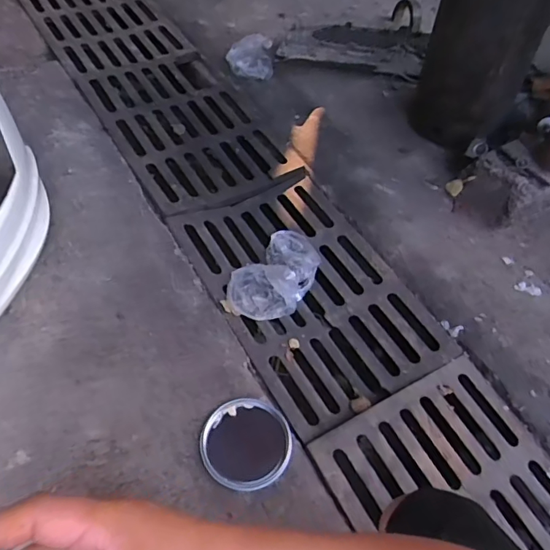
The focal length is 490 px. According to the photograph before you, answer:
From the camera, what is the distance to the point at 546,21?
1174 millimetres

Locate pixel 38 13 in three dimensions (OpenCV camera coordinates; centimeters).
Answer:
(-80.7, -89.3, 166.7)

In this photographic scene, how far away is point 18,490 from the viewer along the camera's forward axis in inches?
30.30

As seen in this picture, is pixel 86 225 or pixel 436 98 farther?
pixel 436 98

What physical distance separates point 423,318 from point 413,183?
1.274 feet

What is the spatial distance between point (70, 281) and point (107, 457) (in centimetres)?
38.2

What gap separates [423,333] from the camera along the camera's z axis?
1.060 m

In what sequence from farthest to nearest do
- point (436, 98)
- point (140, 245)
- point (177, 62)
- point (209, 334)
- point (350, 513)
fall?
point (177, 62)
point (436, 98)
point (140, 245)
point (209, 334)
point (350, 513)

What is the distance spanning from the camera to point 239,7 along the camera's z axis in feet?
5.725

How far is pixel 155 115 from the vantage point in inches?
54.15

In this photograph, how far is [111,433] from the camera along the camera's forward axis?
2.744 ft

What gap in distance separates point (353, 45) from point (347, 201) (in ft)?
2.376

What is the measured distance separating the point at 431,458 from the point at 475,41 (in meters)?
0.868

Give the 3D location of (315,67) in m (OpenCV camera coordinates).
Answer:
(0.140, -0.725, 1.706)

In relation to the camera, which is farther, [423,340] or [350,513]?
[423,340]

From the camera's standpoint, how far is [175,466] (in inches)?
31.92

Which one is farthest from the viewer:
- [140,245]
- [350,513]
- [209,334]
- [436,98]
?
[436,98]

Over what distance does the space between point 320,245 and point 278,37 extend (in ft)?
2.697

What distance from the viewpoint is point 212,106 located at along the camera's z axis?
4.714 feet

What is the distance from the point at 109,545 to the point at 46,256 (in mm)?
927

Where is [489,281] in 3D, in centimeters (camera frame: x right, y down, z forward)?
(49.5, 1.5, 112.7)

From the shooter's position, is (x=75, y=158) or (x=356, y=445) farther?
(x=75, y=158)

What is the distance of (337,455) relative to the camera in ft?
2.798
